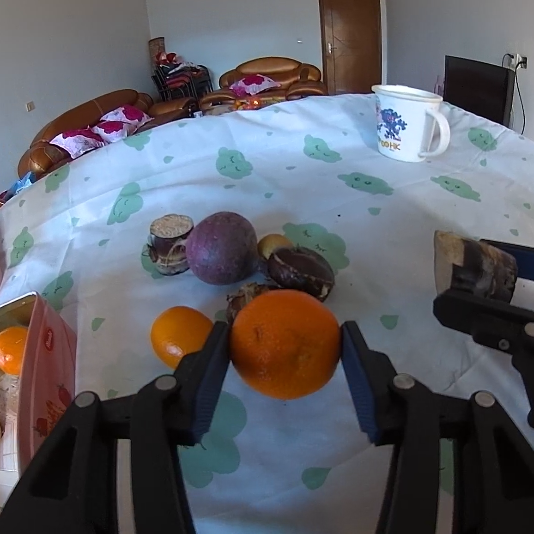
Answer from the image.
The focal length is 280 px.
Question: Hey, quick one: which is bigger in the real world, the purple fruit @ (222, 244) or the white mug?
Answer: white mug

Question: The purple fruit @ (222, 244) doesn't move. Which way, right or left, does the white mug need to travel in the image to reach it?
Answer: left

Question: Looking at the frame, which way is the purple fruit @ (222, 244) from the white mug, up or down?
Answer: down

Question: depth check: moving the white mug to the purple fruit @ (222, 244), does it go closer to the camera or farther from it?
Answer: closer

